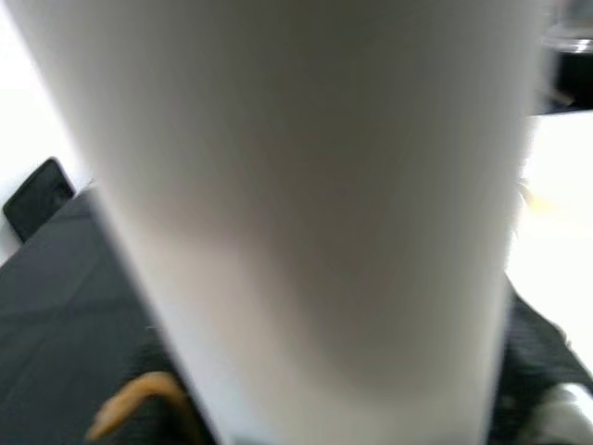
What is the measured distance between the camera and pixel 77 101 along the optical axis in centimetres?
4.9

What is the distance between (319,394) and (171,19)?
0.196ft

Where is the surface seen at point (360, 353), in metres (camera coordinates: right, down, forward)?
(0.010, 0.022, 0.061)

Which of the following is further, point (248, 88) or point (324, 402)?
point (324, 402)

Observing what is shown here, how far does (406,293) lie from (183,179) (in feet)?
0.119

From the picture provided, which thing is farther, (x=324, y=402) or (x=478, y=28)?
(x=324, y=402)

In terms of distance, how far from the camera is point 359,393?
64 millimetres

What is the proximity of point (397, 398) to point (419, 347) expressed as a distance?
0.011 m

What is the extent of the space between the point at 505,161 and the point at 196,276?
48 mm

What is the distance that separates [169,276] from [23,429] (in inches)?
11.48

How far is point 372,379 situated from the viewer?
63mm

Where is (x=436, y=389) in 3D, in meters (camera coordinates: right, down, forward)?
(0.025, 0.030, 0.066)

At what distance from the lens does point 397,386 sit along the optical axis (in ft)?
0.211

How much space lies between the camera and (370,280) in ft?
0.180

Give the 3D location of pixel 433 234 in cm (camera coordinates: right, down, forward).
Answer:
(1.9, 0.2, 5.3)

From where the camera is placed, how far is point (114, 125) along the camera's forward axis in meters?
0.049

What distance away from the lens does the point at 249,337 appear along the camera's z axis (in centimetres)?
6.1

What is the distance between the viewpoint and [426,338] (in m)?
0.061

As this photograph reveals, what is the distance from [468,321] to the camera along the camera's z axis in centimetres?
6.2

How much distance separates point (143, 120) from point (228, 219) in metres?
0.017
